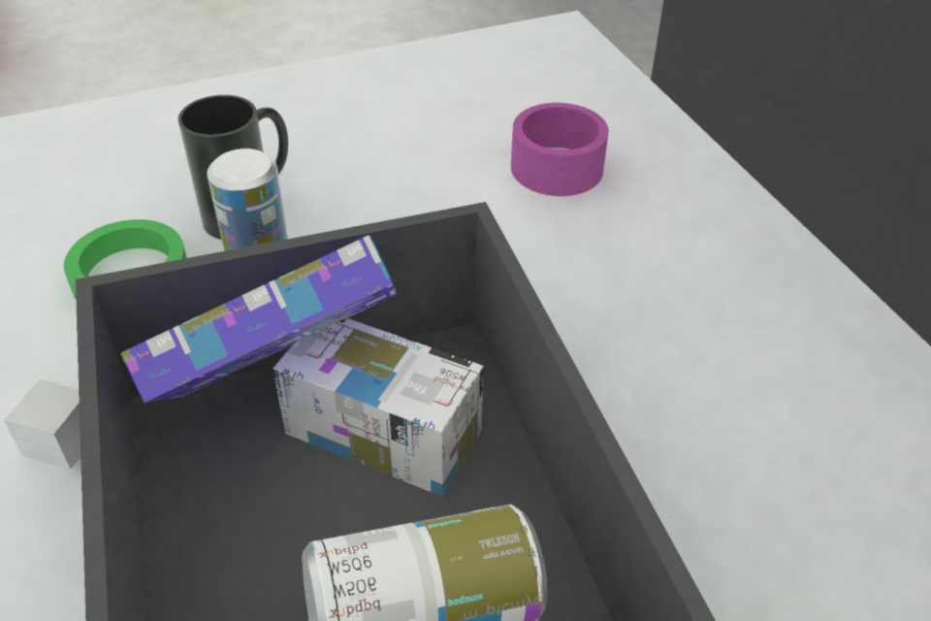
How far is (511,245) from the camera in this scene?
86.5 cm

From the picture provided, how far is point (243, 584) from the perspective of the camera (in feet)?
2.002

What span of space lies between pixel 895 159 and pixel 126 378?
757 millimetres

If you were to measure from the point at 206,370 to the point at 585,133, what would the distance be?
0.511 m

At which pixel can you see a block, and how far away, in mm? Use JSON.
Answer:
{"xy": [48, 424], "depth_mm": 656}

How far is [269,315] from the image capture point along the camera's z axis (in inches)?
23.37

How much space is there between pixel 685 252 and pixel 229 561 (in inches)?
19.01

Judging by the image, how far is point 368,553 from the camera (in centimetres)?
48.3

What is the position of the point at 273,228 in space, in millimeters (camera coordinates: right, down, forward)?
(-152, -65, 745)

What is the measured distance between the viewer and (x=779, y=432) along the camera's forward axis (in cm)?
70.9

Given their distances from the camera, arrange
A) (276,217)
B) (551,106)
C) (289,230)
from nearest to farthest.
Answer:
1. (276,217)
2. (289,230)
3. (551,106)

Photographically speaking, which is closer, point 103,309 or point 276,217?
point 103,309

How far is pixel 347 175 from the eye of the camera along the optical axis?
0.942 metres

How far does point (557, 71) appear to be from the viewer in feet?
3.588

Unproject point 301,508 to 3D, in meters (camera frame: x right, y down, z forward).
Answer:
(-0.115, 0.138, 0.652)

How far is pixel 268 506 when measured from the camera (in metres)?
0.653

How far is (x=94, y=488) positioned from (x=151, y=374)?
0.292 ft

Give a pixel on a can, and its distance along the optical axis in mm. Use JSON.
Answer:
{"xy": [431, 571], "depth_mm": 482}

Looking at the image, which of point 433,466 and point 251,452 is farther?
point 251,452
